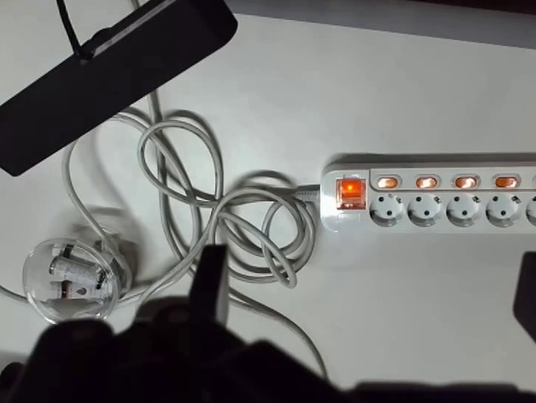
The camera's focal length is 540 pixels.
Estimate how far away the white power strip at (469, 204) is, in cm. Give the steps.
Actual span ~ 7.8 cm
Edge pixels: (469, 163), (469, 232)
Span in the image = 232 - 163 = 69 px
Depth = focal length * actual span / span in the image = 540 * 7.8 / 69 = 61.0 cm
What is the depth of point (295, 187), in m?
0.649
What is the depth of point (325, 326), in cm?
69.8
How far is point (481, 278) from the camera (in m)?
0.657
